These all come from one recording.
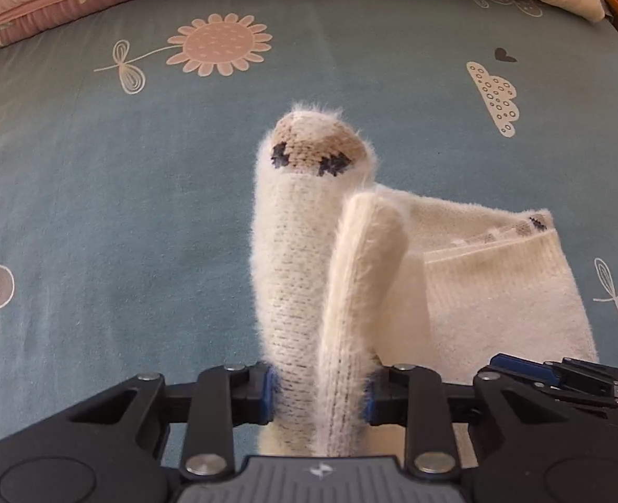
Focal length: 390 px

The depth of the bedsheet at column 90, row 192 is 39.0 cm.
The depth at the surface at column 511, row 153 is 43.1 cm.
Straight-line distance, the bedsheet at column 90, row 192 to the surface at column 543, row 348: 50.4 cm.
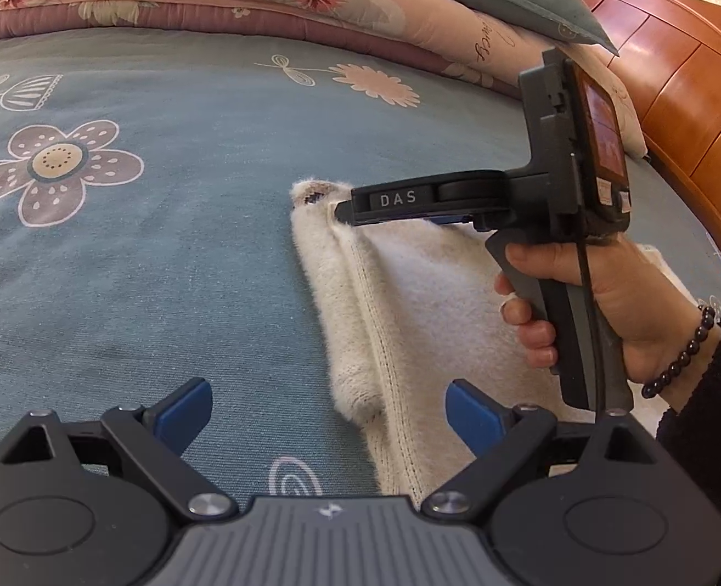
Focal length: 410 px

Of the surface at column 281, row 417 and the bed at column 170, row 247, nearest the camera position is the surface at column 281, row 417.
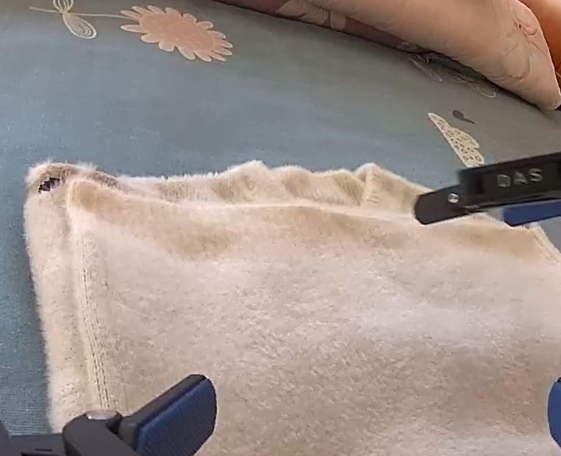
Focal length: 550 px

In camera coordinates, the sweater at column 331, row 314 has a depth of 32.5 cm.
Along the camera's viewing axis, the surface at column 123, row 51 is 55.3 cm out.
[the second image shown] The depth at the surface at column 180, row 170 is 31.8 cm.
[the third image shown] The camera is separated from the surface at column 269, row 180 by 45.0 cm.
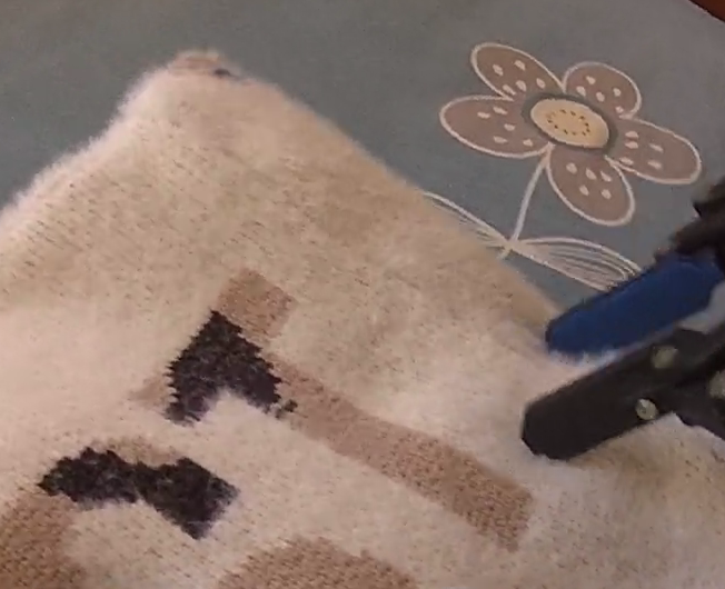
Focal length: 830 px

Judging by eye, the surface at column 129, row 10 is 41.3 cm from the camera.
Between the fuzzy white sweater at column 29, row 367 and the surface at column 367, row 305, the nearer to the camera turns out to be the fuzzy white sweater at column 29, row 367.
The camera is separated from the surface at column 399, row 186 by 24.8 cm.
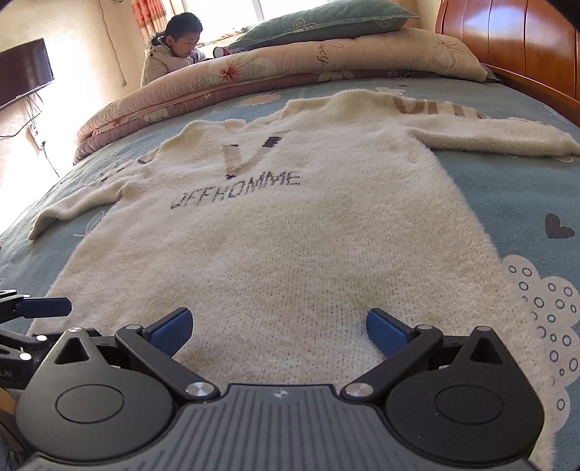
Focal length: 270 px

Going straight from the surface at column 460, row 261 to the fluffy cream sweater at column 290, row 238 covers 12.2 cm.
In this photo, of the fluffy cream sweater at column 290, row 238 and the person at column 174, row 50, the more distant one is the person.
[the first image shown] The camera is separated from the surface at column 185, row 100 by 43.6 cm.
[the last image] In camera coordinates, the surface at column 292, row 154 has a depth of 31.5 cm.
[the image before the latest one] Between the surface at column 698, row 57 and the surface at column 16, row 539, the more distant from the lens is the surface at column 698, row 57.
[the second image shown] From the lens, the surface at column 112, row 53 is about 45.3 cm away.
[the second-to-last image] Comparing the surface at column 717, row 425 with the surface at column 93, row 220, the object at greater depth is the surface at column 93, row 220.
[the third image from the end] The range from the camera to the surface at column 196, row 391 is 12.7 cm.
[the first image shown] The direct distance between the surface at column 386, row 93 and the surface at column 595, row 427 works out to 45.9 cm.
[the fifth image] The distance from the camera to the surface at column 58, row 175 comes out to 138.7 cm.
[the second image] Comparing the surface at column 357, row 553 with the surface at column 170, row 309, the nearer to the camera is the surface at column 357, row 553.
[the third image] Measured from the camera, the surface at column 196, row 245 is 34.2 cm away.
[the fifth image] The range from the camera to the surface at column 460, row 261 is 14.5 cm.
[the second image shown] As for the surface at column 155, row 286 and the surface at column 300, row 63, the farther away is the surface at column 300, row 63.
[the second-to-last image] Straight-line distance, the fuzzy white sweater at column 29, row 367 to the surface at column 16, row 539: 5.0 cm.
